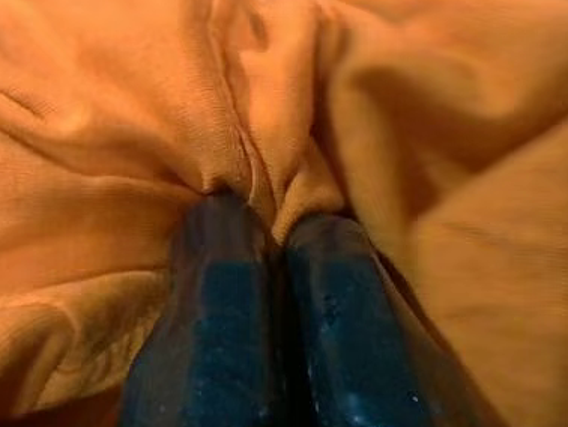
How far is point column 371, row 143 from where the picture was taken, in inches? 3.9 inches
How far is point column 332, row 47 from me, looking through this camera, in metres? 0.105 metres
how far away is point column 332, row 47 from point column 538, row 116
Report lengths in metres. 0.035 metres
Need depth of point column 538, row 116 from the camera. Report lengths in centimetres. 9.8 centimetres
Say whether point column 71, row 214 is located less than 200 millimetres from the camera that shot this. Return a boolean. True
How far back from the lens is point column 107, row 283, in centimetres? 9.4 centimetres
